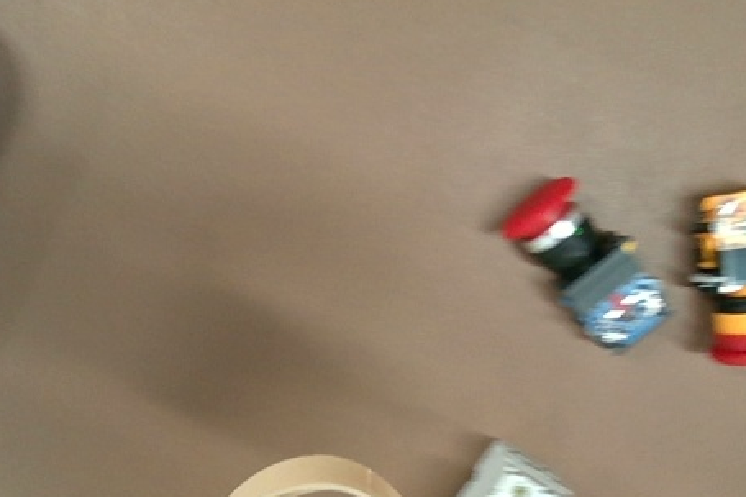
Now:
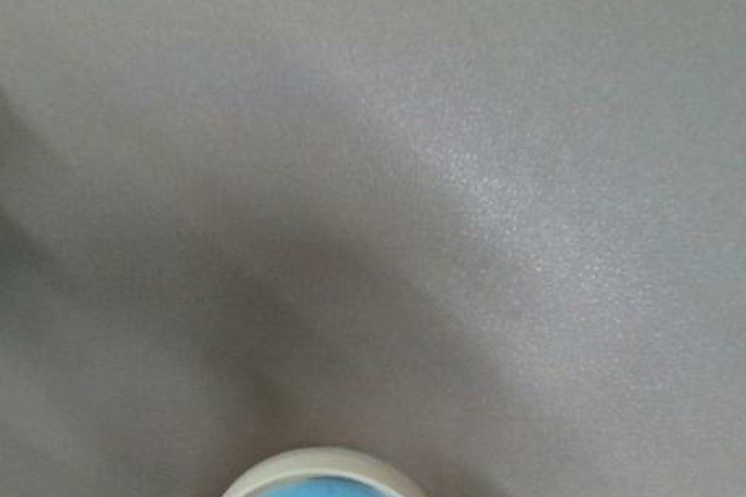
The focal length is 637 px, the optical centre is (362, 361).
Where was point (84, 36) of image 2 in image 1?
[623, 468]
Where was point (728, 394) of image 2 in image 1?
out of view
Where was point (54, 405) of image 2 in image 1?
out of view
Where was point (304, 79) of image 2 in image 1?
[718, 462]
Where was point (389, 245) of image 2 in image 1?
out of view
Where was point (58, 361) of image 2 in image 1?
out of view
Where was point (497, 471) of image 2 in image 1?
out of view
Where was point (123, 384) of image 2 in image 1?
out of view
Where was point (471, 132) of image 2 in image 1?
out of view
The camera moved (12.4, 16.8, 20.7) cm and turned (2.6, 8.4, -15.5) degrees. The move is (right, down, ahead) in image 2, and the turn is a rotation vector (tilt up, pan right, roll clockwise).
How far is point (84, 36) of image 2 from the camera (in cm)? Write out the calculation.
Match in image 1: (623, 468)
Lens distortion: small
With the camera's turn undone = (623, 468) rotated by (-2.6, -8.4, 15.5) degrees = (483, 544)
Parallax in y = 544 − 36 = 508 px
Pixels from centre = 544 − 361 = 183 px
Depth = (focal length × move down − pixels from centre × move ahead) / parallax = (637 × 16.8 − 183 × 20.7) / 508 = (10701.6 − 3788.1) / 508 = 6913.5 / 508 = 13.6 cm
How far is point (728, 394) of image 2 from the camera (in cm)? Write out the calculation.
Match in image 1: out of view, so can't triangulate
Depth by eye ≈ 14.8 cm
